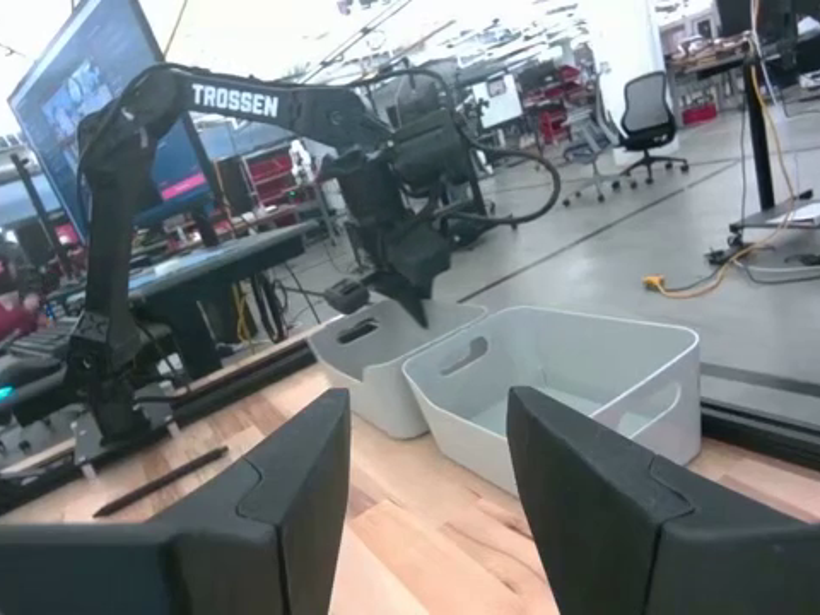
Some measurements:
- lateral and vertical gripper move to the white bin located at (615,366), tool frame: 0.17 metres right; 0.14 metres down
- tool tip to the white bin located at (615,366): 0.37 metres
